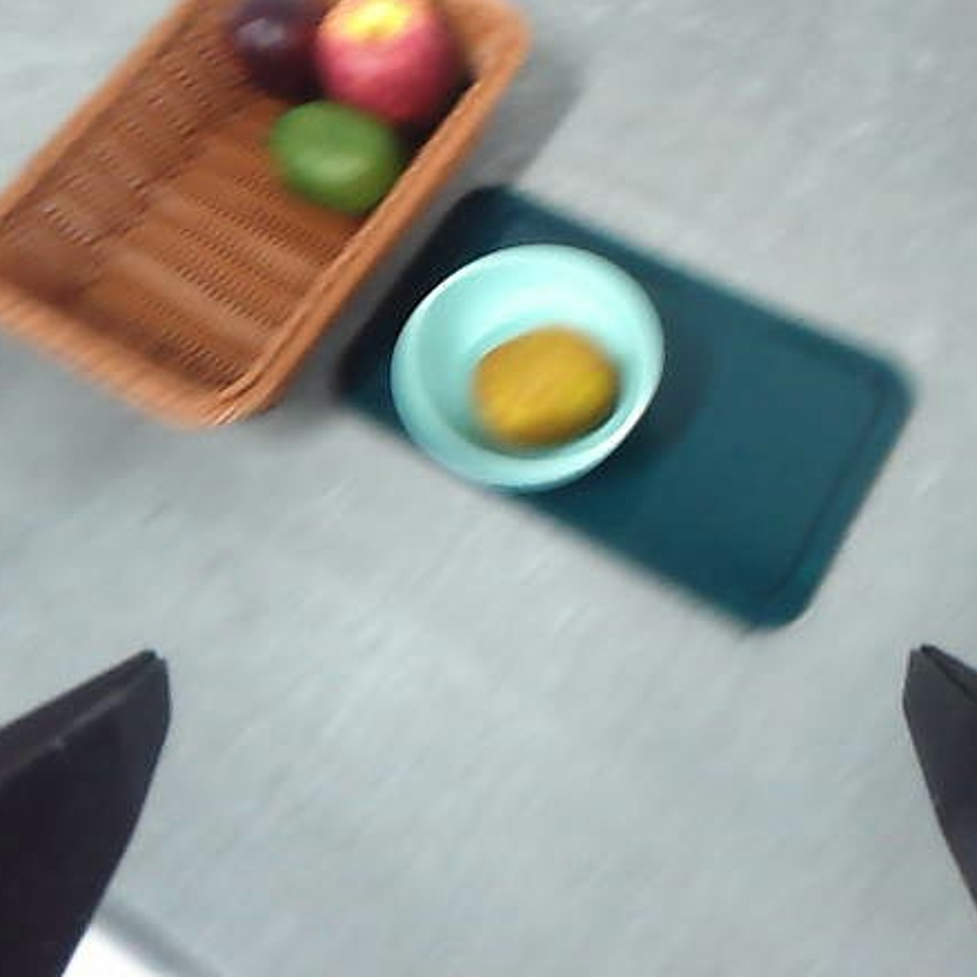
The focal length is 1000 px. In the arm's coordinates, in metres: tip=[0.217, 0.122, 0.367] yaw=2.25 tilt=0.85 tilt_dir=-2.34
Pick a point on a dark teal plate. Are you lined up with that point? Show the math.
Dark teal plate: pixel (764, 441)
Where the gripper would land if lowered vertically: (636, 880)
Gap right in the image ≈ 0.070 m
Gap up in the image ≈ 0.200 m
Image right, in the arm's axes = (cos(yaw), sin(yaw)) = (cos(2.25), sin(2.25)) = (-0.628, 0.778)
Image up, in the arm's axes = (-sin(yaw), cos(yaw)) = (-0.778, -0.628)
Move = gap right × image right + gap up × image up = 0.070 × (-0.628, 0.778) + 0.200 × (-0.778, -0.628) = (-0.200, -0.071) m
Goal = tip + move = (0.217, 0.122) + (-0.200, -0.071) = (0.017, 0.051) m
Distance to move = √((-0.200)² + (-0.071)²) = 0.212 m
Lined up (within 0.02 m)? 0.212 ≥ 0.02, so no
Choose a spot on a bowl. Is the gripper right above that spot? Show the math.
Bowl: pixel (521, 288)
Where the gripper would land if lowered vertically: (636, 880)
Gap right in the image ≈ -0.047 m
Gap up in the image ≈ 0.268 m
Image right, in the arm's axes = (cos(yaw), sin(yaw)) = (cos(2.25), sin(2.25)) = (-0.628, 0.778)
Image up, in the arm's axes = (-sin(yaw), cos(yaw)) = (-0.778, -0.628)
Move = gap right × image right + gap up × image up = -0.047 × (-0.628, 0.778) + 0.268 × (-0.778, -0.628) = (-0.179, -0.205) m
Goal = tip + move = (0.217, 0.122) + (-0.179, -0.205) = (0.038, -0.083) m
Distance to move = √((-0.179)² + (-0.205)²) = 0.272 m
Lined up (within 0.02 m)? 0.272 ≥ 0.02, so no
